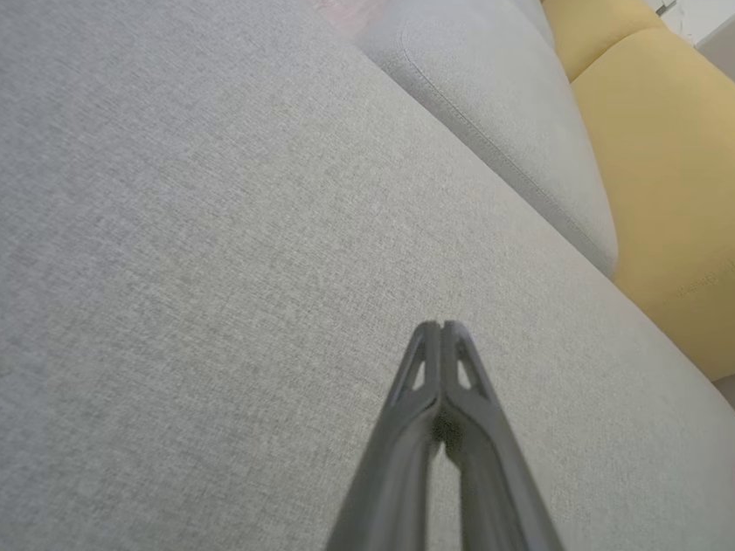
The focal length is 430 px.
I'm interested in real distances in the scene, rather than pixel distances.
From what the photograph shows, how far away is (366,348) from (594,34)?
5.929ft

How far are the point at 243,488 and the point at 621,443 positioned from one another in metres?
0.28

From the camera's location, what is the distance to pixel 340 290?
21.6 centimetres

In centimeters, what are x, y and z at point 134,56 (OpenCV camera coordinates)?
(-11.1, -10.6, 22.7)

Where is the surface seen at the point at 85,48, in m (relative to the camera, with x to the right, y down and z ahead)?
(-0.126, -0.102, 0.214)

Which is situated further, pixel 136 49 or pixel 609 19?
pixel 609 19

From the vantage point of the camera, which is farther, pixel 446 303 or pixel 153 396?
pixel 446 303

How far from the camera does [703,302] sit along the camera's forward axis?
640 mm

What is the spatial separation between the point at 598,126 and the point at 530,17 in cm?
54.2

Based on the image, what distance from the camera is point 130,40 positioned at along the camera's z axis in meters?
0.23

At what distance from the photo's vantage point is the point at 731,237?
61.2cm

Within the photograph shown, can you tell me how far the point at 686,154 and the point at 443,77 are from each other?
584 mm

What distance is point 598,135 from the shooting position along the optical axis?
3.610 ft

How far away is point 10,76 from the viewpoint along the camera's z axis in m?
0.19

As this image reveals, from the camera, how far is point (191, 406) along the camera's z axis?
15.7cm

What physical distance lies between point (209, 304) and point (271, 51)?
7.80 inches

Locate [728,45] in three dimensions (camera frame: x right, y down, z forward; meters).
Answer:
(1.256, -0.819, 1.315)

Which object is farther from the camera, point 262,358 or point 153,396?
point 262,358

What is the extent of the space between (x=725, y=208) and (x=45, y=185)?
2.879 feet

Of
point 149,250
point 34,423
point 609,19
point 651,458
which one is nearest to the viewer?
point 34,423

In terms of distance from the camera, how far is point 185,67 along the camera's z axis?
0.24 metres

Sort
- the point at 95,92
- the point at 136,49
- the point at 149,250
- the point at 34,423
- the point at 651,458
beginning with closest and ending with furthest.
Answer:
the point at 34,423 → the point at 149,250 → the point at 95,92 → the point at 136,49 → the point at 651,458

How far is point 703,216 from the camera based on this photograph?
675 millimetres
